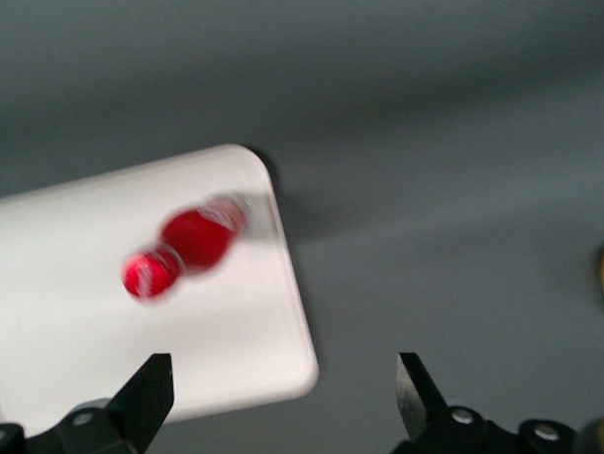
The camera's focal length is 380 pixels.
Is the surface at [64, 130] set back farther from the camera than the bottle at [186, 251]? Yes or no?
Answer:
Yes
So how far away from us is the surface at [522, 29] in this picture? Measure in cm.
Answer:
34.4 cm
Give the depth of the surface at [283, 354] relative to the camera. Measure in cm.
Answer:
40.9 cm
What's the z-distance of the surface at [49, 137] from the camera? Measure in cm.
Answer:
37.3 cm
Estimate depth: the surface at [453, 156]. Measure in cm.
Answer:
36.7 cm
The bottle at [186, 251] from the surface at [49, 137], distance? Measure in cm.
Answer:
24.1 cm
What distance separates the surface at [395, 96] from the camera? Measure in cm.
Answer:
35.8 cm
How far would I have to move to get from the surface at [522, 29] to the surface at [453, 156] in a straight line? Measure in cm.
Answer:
12.6 cm
